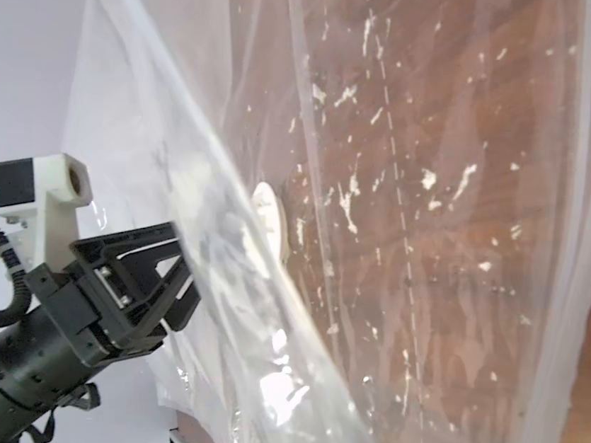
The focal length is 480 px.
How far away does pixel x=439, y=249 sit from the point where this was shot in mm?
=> From the lens, pixel x=439, y=249 is about 163 mm away.
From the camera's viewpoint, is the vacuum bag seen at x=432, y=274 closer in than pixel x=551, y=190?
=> Nope.
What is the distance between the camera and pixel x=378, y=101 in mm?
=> In camera coordinates, pixel x=378, y=101 has a depth of 199 mm.
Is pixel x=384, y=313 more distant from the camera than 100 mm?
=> Yep.
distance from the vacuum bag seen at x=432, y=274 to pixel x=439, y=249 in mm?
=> Straight-line distance, the vacuum bag seen at x=432, y=274 to pixel x=439, y=249: 9 mm.
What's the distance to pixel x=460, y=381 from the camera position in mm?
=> The camera depth at pixel x=460, y=381 is 152 mm.
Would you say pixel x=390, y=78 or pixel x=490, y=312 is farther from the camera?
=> Between pixel x=390, y=78 and pixel x=490, y=312, the object deeper in the scene is pixel x=390, y=78.
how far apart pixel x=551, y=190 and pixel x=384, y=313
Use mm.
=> Between pixel x=551, y=190 and pixel x=384, y=313, the distance is 90 mm.
